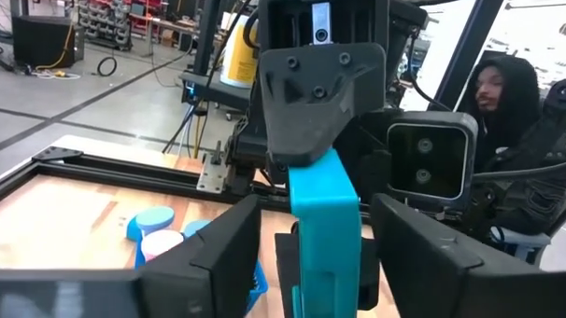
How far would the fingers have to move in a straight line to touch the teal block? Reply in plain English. The teal block lies roughly 1.1 in from the fingertips.
